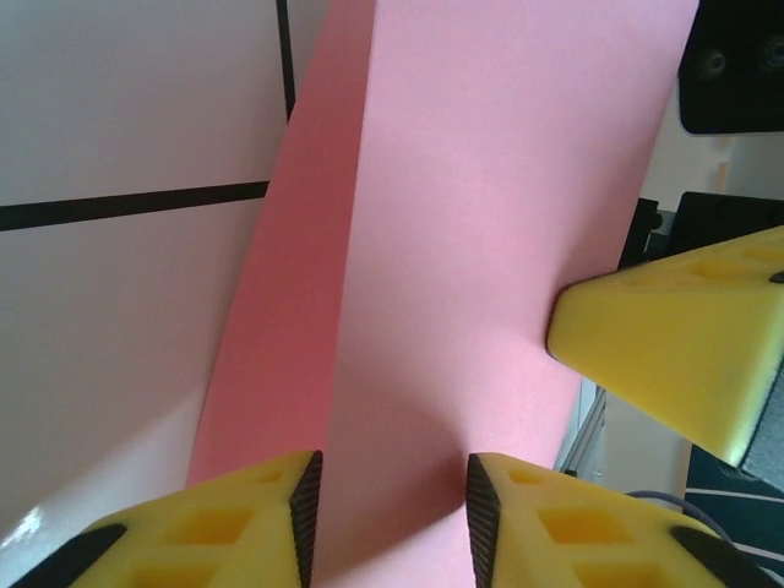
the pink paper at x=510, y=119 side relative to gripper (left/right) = right
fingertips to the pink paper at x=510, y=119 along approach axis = 1 in
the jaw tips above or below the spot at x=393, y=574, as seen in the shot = above
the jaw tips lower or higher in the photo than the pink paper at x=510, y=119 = lower
